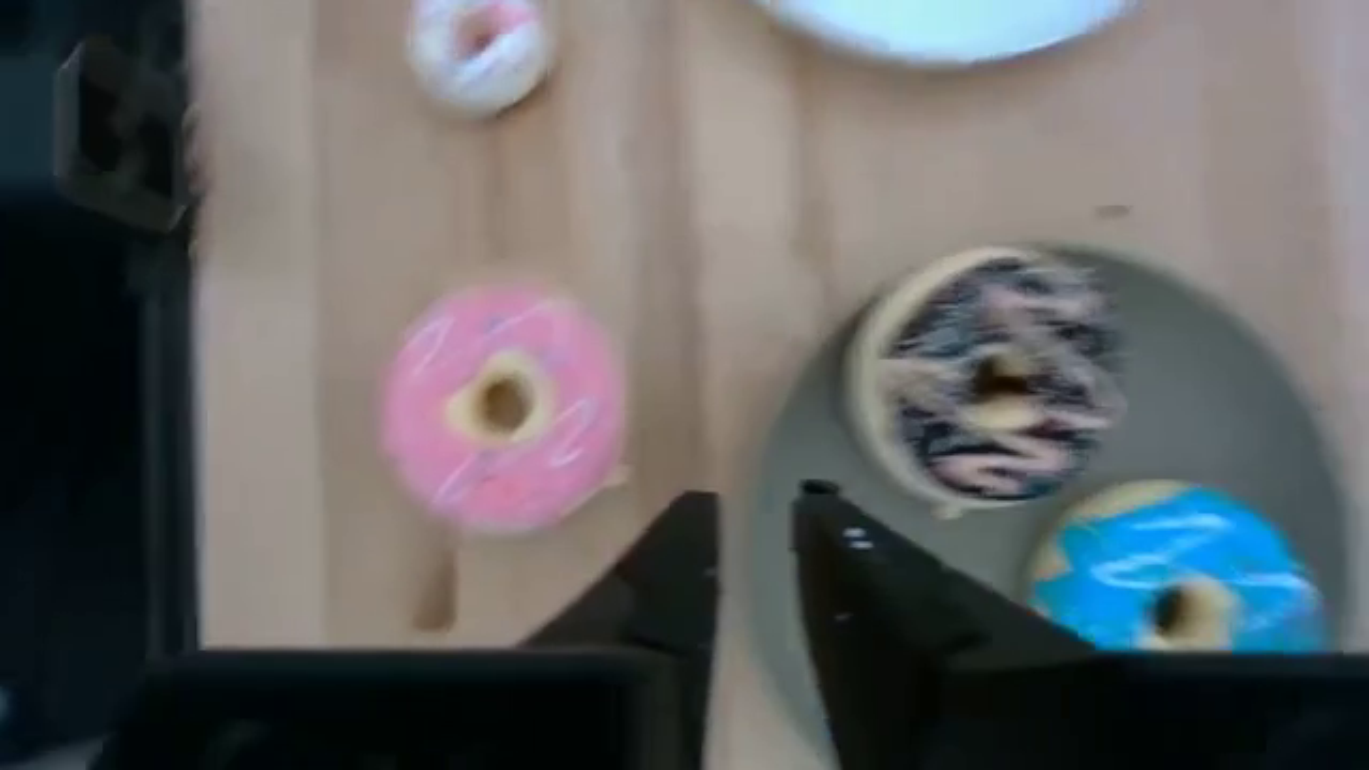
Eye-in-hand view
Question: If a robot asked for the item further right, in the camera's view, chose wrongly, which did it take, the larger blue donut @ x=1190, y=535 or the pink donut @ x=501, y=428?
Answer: The pink donut.

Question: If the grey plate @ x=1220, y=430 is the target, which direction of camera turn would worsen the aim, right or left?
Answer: Left.

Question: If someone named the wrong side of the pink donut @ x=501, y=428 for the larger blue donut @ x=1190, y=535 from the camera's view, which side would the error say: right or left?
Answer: Left.

